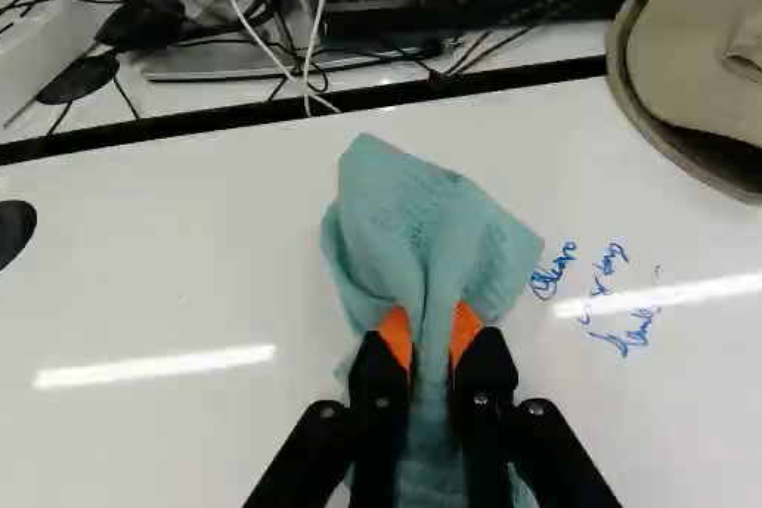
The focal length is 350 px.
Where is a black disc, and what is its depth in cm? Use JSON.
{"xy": [87, 74], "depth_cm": 37.1}
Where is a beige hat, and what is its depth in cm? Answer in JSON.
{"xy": [725, 71], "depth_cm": 29.7}
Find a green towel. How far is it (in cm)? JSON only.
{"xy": [417, 239], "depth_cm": 16.1}
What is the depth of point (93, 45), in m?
0.398
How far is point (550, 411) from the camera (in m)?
0.122
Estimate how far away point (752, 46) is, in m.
0.294
